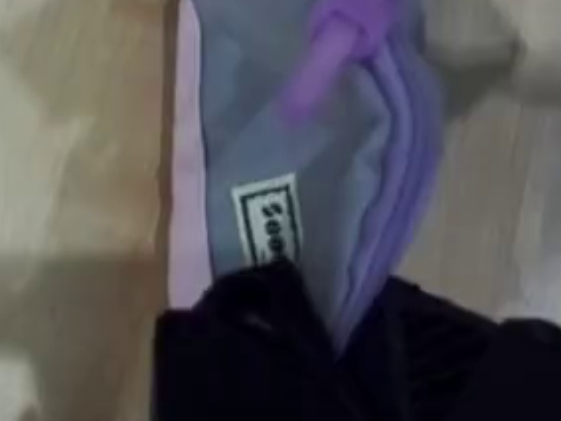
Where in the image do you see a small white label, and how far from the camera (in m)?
[263, 224], 0.193 m

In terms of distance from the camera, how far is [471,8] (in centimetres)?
32.9

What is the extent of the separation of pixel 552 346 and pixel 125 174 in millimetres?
153

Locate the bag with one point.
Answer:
[273, 82]

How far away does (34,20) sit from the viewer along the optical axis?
0.258 meters

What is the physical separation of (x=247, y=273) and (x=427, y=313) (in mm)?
43

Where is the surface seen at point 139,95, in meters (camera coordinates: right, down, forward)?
(-0.053, -0.043, 0.268)

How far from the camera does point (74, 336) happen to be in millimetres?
243

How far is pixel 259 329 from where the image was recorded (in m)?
0.163

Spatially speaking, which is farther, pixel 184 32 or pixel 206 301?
pixel 184 32

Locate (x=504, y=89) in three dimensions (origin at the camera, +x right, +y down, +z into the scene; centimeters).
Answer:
(9.1, -5.0, 32.8)

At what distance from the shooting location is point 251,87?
0.198 m

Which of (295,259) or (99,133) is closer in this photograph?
(295,259)

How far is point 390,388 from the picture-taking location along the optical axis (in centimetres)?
15.5

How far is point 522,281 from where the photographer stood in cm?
31.3

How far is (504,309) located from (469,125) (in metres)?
0.076

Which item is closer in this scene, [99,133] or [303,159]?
[303,159]

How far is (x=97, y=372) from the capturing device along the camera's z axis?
244mm

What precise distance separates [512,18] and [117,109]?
7.04 inches
